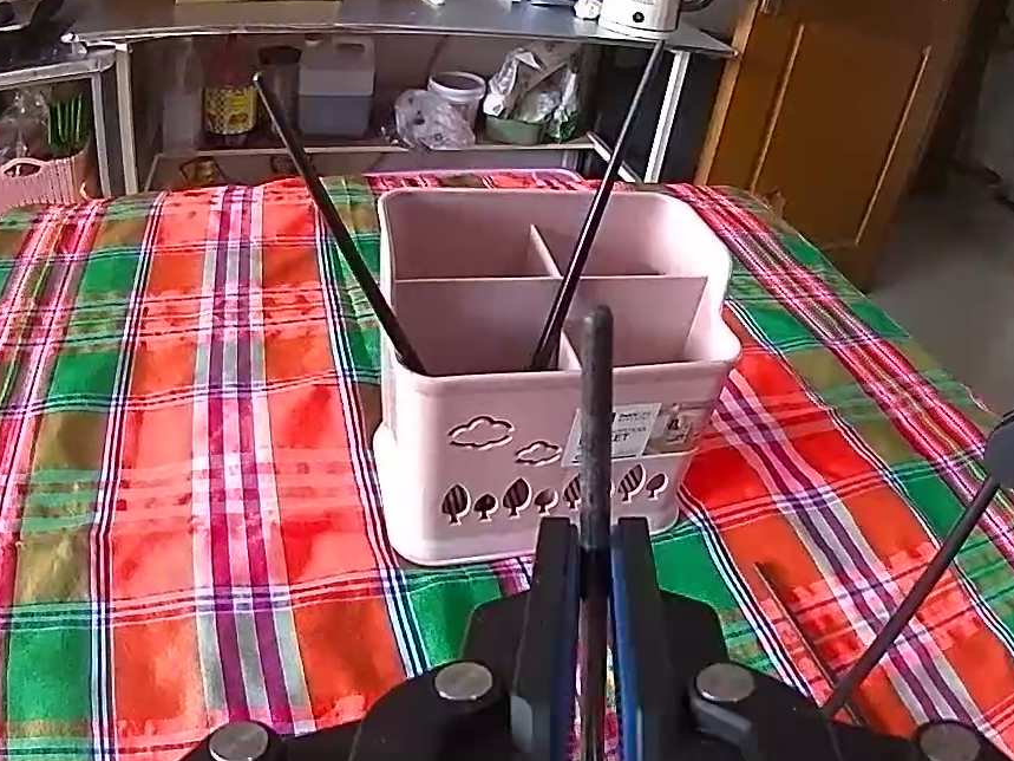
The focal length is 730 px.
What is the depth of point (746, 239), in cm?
65.4
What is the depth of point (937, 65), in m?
1.690
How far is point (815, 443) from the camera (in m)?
0.439
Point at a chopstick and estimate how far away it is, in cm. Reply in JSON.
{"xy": [596, 399], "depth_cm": 12.8}
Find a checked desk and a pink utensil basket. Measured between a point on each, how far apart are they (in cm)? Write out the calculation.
Checked desk: pixel (136, 470), depth ≈ 31.3 cm
Pink utensil basket: pixel (543, 435), depth ≈ 29.6 cm
Difference across the image ≈ 21.5 cm
Depth difference = 31.3 - 29.6 = 1.7 cm
Straight-line distance = √(difference across the image² + depth difference²) = √(21.5² + 1.7²) = 21.6 cm
